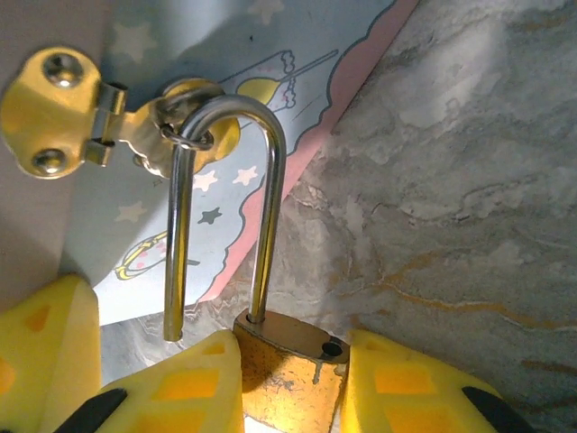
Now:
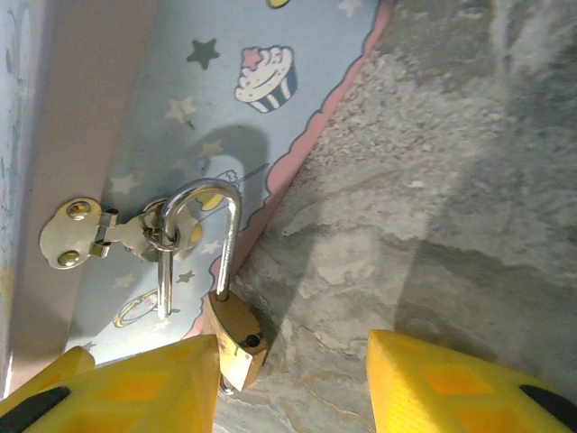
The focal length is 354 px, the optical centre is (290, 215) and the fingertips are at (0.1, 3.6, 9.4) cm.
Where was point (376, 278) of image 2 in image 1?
[504, 87]
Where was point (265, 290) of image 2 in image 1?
[318, 177]
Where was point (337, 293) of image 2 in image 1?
[435, 137]
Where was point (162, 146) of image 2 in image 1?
out of view
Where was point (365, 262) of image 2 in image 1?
[482, 72]
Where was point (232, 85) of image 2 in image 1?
out of view
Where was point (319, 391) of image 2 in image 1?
[413, 287]
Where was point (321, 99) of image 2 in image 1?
out of view
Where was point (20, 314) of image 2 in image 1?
out of view
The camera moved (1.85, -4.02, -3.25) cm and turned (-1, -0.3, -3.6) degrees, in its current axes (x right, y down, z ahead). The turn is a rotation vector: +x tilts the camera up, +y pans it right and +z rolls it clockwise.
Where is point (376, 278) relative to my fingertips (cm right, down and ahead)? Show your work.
In image 1: (504, 87)
Lens distortion: small
With the camera's turn undone = (504, 87) rotated by (1, 0.3, 3.6) degrees = (516, 93)
Parallax in y = 93 − 278 = -185 px
Pixels from centre = 93 − 215 = -122 px
Depth = (focal length × move down − pixels from centre × move ahead) / parallax = (354 × (-4.02) − (-122) × (-3.25)) / (-185) = (-1423.08 − 396.5) / (-185) = -1819.58 / (-185) = 9.8 cm
Right of the camera = (x − centre x) × depth / focal length = (376 − 290) × 9.8 / 354 = 2.4 cm
Down from the camera = (y − centre y) × depth / focal length = (278 − 215) × 9.8 / 354 = 1.7 cm
Offset = (right, down, depth) − fingertips = (2.4, 1.7, 9.8) − (0.1, 3.6, 9.4) = (2.3, -1.9, 0.4) cm
If I closed now, would that point be between the fingertips? maybe
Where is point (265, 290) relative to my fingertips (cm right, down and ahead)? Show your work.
In image 1: (318, 177)
Lens distortion: small
With the camera's turn undone = (318, 177) rotated by (1, 0.3, 3.6) degrees = (322, 173)
Parallax in y = 173 − 290 = -117 px
Pixels from centre = 173 − 215 = -42 px
Depth = (focal length × move down − pixels from centre × move ahead) / parallax = (354 × (-4.02) − (-42) × (-3.25)) / (-117) = (-1423.08 − 136.5) / (-117) = -1559.58 / (-117) = 13.3 cm
Right of the camera = (x − centre x) × depth / focal length = (265 − 290) × 13.3 / 354 = -0.9 cm
Down from the camera = (y − centre y) × depth / focal length = (290 − 215) × 13.3 / 354 = 2.8 cm
Offset = (right, down, depth) − fingertips = (-0.9, 2.8, 13.3) − (0.1, 3.6, 9.4) = (-1.0, -0.8, 3.9) cm
If I closed now, would that point be between the fingertips? no
